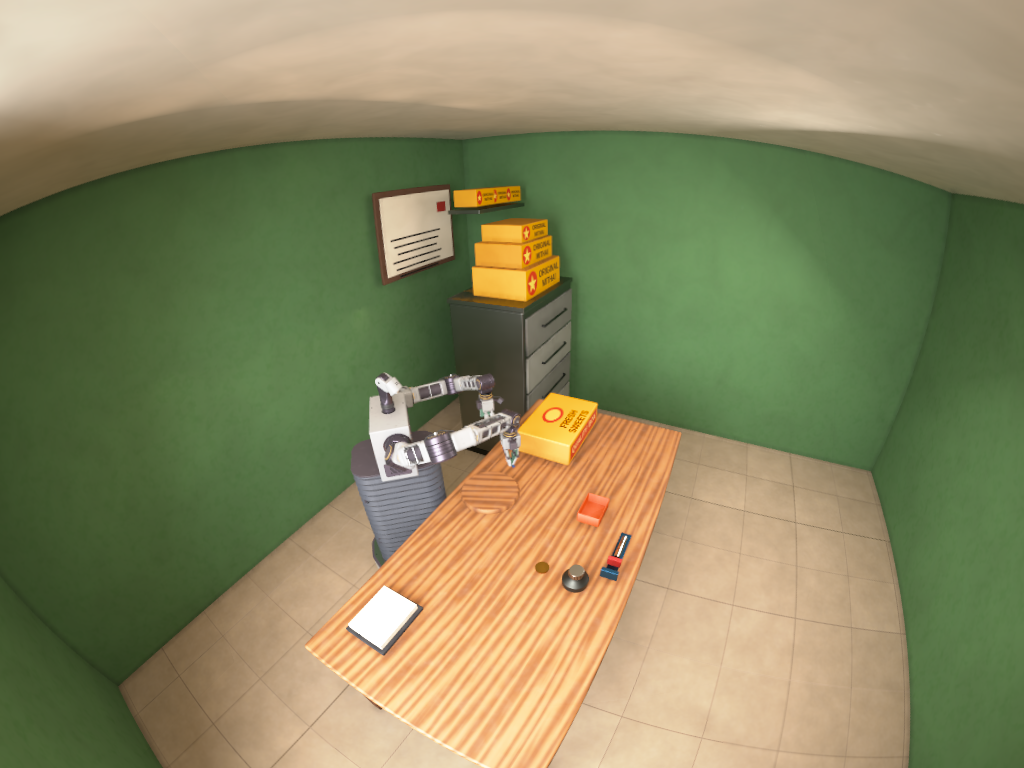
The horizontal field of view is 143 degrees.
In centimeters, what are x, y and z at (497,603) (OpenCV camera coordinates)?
(-5.7, 86.1, 145.5)

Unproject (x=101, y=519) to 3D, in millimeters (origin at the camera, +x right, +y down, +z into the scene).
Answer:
(-2229, 736, 1340)

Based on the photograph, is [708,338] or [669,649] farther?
[708,338]

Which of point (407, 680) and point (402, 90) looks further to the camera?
point (402, 90)

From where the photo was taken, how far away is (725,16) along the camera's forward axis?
54.7 centimetres

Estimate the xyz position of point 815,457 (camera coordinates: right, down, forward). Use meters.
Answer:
(2.894, 0.701, 3.133)

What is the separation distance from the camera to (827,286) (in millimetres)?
2530

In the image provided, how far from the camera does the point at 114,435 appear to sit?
142.2 cm

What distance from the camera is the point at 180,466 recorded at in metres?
1.820

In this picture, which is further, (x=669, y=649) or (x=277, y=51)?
(x=669, y=649)

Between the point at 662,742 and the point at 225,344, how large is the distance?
3.200 meters

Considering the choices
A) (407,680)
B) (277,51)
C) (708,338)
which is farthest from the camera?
(708,338)

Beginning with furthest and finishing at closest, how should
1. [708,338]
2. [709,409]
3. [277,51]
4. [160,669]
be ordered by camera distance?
[709,409] → [708,338] → [160,669] → [277,51]

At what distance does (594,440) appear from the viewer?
237.9cm

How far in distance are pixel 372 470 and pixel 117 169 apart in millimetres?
2011

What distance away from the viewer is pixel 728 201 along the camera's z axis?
2672 mm

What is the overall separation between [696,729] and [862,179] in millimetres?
3747

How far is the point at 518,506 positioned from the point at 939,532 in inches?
111.16

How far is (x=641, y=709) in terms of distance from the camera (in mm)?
1564

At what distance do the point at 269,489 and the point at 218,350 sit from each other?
41.23 inches

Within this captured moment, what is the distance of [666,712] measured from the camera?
152.4 cm

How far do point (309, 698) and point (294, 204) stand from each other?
2936 mm

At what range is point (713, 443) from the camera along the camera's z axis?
3.500 metres
